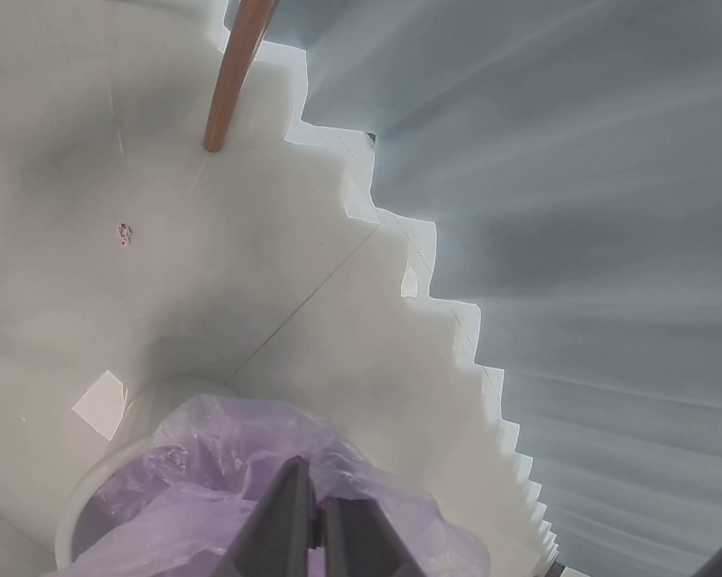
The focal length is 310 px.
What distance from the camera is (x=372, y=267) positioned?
0.55 metres

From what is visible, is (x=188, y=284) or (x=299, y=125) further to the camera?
(x=299, y=125)

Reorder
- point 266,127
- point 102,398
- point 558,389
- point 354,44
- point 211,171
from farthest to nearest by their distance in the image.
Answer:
point 558,389 > point 266,127 > point 211,171 > point 354,44 > point 102,398

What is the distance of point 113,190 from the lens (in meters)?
0.30

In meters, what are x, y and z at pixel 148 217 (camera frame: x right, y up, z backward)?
(-0.271, 0.095, -0.333)

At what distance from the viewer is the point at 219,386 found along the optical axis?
37.4 centimetres

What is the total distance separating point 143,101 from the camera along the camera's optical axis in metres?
0.32

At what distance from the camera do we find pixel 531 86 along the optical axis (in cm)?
28.4

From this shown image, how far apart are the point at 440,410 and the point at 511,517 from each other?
706 mm

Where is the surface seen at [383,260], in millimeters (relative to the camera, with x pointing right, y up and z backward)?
(41, 50, -560)

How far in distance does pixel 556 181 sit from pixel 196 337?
0.51m

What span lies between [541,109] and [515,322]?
0.44m

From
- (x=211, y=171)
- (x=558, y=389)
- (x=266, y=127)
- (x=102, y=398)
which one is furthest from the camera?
(x=558, y=389)

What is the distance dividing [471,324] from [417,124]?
1.472 feet

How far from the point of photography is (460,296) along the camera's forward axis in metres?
0.53

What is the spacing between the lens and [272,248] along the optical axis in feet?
1.43

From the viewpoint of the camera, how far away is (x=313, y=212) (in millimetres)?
481

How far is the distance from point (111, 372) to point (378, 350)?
417mm

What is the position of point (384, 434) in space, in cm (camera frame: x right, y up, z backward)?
(4.9, -27.2, -54.1)

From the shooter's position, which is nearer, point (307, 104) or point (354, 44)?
point (354, 44)

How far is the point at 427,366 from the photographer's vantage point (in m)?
0.62

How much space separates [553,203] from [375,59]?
305 millimetres
